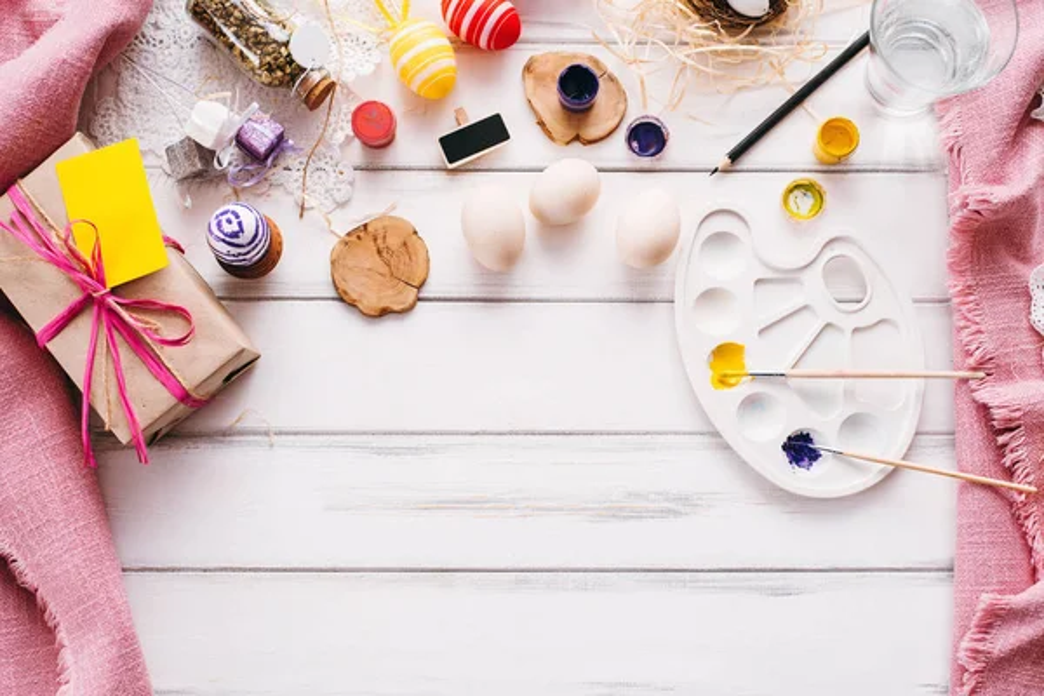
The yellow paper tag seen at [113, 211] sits 33.4 inches from the camera.
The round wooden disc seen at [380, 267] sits 36.1 inches from the camera.
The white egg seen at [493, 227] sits 34.3 inches from the camera.
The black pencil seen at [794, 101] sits 36.5 inches from the camera.
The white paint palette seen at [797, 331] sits 36.4 inches from the camera.
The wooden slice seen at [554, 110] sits 36.6 inches from the camera.
